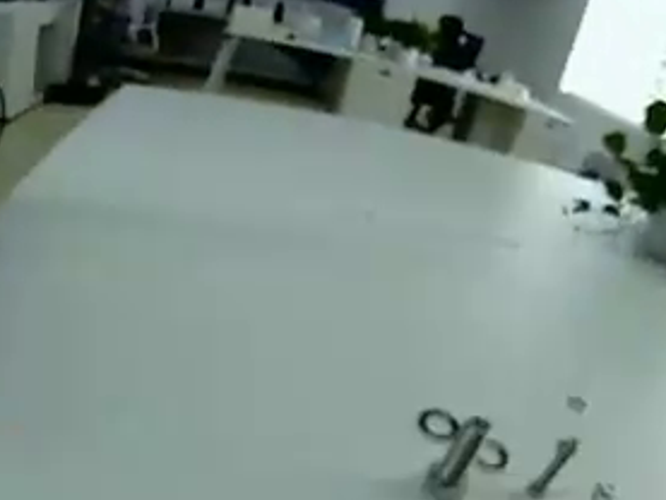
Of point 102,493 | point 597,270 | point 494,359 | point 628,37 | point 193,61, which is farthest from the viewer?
point 193,61

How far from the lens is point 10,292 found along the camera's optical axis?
1.327 feet

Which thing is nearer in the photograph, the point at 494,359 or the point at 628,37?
the point at 494,359

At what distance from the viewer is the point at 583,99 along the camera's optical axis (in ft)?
12.580

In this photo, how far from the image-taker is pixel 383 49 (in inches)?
138.79

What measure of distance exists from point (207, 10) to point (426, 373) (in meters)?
5.469

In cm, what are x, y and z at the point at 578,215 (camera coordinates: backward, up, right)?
(-105.6, 8.7, 55.2)

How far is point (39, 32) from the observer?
304.0cm

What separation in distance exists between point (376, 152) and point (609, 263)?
0.518 metres

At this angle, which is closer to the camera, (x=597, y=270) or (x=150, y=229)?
(x=150, y=229)

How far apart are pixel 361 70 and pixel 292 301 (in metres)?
2.939

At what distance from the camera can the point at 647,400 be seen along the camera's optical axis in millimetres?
481

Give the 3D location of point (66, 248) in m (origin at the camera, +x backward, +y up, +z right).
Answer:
(-0.484, 0.006, -0.281)

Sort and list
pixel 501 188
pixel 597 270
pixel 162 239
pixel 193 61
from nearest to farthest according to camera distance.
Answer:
pixel 162 239 → pixel 597 270 → pixel 501 188 → pixel 193 61

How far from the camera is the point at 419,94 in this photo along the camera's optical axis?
3675 millimetres

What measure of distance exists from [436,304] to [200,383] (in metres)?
0.290

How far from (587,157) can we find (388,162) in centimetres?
319.7

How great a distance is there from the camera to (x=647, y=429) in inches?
17.09

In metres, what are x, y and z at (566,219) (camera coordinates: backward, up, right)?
(-0.993, 0.070, 0.489)

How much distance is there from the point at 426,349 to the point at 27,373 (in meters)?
0.359

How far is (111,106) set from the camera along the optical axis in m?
0.951

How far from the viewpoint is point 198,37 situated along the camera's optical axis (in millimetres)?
4751
